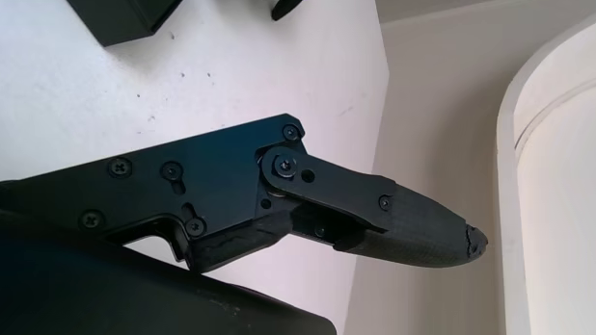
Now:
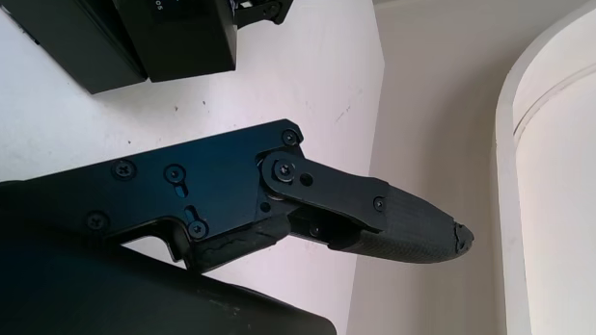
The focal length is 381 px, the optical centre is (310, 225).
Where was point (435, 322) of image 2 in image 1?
[435, 324]
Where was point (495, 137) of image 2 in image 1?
[496, 142]
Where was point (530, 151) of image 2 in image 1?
[533, 160]
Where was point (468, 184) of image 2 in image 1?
[470, 190]
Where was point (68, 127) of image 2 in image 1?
[83, 70]
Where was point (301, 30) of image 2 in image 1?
[306, 27]
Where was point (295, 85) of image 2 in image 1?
[299, 77]
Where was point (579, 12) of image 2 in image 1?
[578, 26]
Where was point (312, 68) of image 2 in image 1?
[317, 65]
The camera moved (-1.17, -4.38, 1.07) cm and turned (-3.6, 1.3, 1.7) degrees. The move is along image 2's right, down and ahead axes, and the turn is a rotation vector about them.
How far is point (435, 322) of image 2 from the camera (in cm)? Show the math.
Same point in image 1: (435, 324)
Lens distortion: small
Without the rotation = (435, 324) rotated by (3.6, -1.3, -1.7) degrees = (426, 295)
Shift in y = 295 - 322 = -27 px
Pixels from centre = 295 - 225 = 70 px
Depth = (focal length · move down - pixels from centre · move ahead) / shift = (381 · (-4.38) - 70 · 1.07) / (-27) = (-1668.78 - 74.9) / (-27) = -1743.68 / (-27) = 64.6 cm
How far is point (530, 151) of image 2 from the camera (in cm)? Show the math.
Same point in image 1: (533, 160)
Lens distortion: small
Without the rotation = (533, 160) rotated by (3.6, -1.3, -1.7) degrees = (522, 130)
Shift in y = 130 - 151 = -21 px
Pixels from centre = 130 - 225 = -95 px
Depth = (focal length · move down - pixels from centre · move ahead) / shift = (381 · (-4.38) - (-95) · 1.07) / (-21) = (-1668.78 - (-101.65)) / (-21) = -1567.13 / (-21) = 74.6 cm
